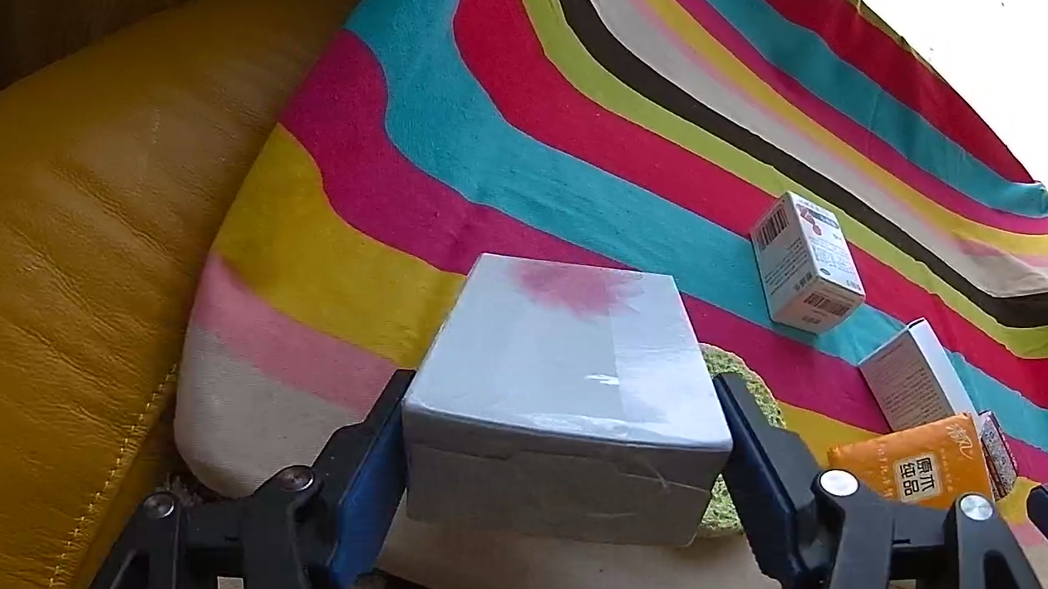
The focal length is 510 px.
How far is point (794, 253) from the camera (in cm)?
24.6
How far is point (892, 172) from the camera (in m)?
0.52
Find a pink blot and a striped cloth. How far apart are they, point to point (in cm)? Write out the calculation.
Pink blot: pixel (577, 287), depth ≈ 13.0 cm
Striped cloth: pixel (539, 101), depth ≈ 28.2 cm
Difference across the image ≈ 9.3 cm
Depth difference = 28.2 - 13.0 = 15.2 cm
Distance = sqrt(difference across the image^2 + depth difference^2) = sqrt(9.3^2 + 15.2^2) = 17.8 cm
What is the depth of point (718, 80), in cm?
43.4
